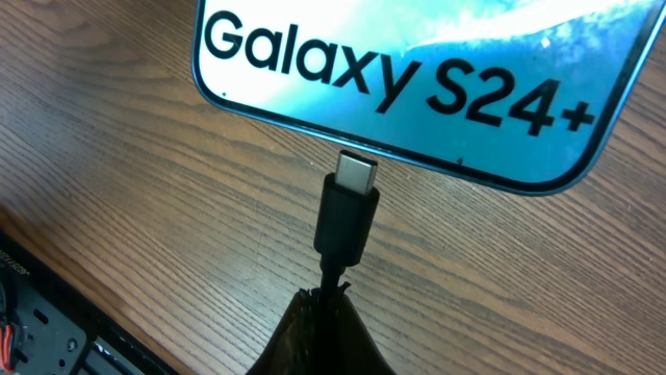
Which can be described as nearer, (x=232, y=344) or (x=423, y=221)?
(x=423, y=221)

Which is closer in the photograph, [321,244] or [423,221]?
[321,244]

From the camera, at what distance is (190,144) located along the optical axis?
10.38 inches

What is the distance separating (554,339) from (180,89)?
319 mm

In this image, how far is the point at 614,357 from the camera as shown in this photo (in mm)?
211

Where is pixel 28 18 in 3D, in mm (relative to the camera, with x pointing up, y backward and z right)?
(145, -291, -261)

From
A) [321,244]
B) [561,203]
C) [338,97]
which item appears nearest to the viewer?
[338,97]

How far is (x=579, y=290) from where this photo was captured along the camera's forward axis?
21.3 cm

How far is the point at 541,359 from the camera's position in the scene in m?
0.220

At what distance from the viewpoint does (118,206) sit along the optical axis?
0.919 ft

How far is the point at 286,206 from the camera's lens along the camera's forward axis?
25.0cm

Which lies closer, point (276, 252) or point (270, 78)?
point (270, 78)

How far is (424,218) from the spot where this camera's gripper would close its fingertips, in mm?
151

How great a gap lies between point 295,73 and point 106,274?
305 mm

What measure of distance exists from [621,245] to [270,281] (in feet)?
0.768

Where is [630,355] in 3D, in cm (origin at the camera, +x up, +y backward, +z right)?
(-10.6, -20.9, 18.7)

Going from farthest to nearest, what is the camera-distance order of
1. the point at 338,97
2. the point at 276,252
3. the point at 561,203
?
the point at 276,252, the point at 561,203, the point at 338,97

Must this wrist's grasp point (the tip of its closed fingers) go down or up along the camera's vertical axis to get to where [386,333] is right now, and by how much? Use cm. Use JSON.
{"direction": "down", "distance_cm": 7.0}

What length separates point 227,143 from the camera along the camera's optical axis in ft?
0.844

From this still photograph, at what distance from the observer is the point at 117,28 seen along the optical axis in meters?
0.273

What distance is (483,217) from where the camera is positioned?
0.731 feet

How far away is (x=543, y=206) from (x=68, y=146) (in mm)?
373

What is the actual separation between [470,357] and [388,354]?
55mm

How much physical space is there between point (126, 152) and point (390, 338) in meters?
0.253

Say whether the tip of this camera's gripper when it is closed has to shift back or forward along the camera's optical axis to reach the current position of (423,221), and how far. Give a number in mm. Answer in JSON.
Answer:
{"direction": "forward", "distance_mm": 136}

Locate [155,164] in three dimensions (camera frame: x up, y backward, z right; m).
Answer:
(0.018, -0.271, -0.141)

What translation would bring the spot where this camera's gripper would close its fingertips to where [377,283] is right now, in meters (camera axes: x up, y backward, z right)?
(-0.034, -0.144, 0.034)
